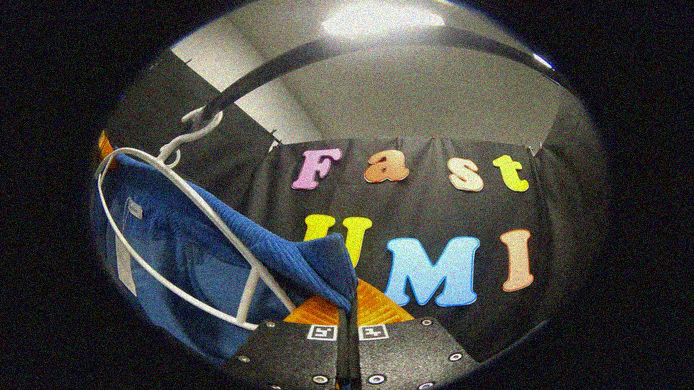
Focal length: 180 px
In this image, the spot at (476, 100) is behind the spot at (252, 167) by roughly 12.2 inches.
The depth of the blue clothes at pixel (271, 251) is 4.0 inches.
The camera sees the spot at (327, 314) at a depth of 3.2 inches.
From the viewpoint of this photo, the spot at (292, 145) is 46.5 inches away.
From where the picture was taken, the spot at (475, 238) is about 20.6 inches away.
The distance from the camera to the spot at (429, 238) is 23.6 inches.
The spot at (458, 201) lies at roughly 25.2 inches from the camera.
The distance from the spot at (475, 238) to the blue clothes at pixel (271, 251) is 27.5 inches.
